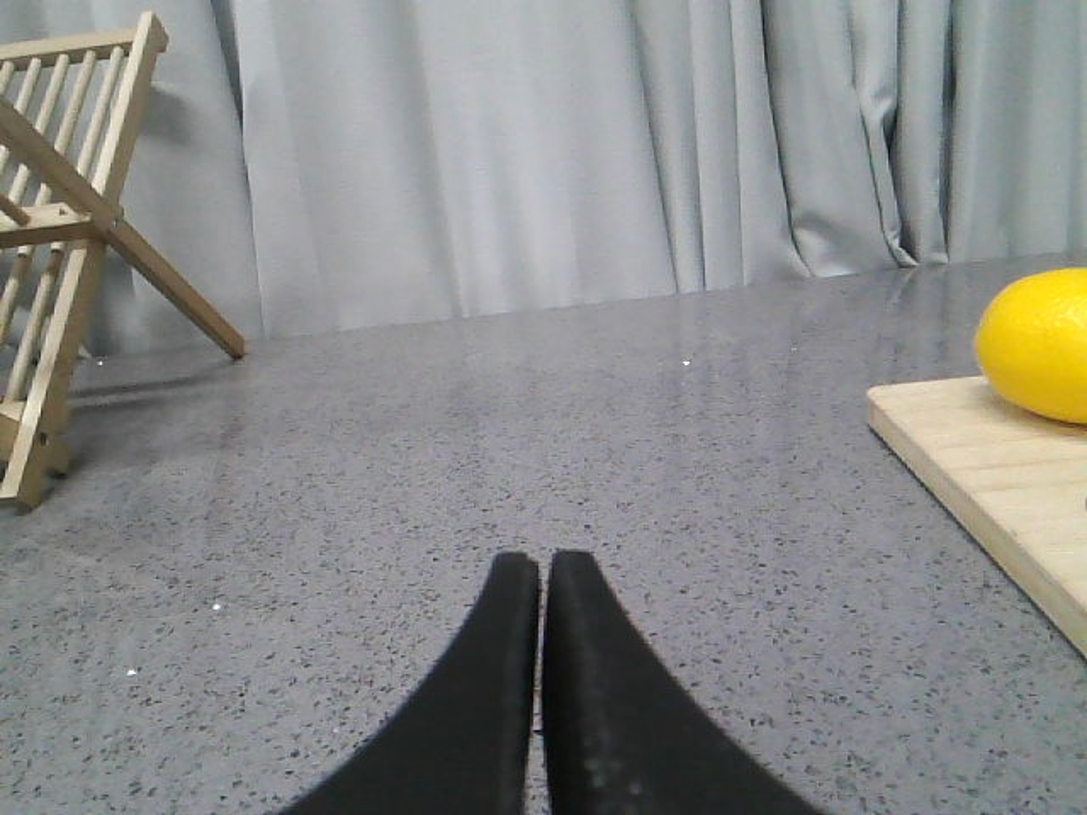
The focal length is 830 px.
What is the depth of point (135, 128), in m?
0.578
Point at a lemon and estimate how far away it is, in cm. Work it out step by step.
Position in the image: (1031, 330)
Endpoints: (1030, 275), (1030, 410)
Apparent span = 410 − 275 = 135 px
Physical span ≈ 5.5 cm
Distance from the camera = focal length × physical span / apparent span = 830 × 5.5 / 135 = 33.8 cm
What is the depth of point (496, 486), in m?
0.401
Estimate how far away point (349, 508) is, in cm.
39.6
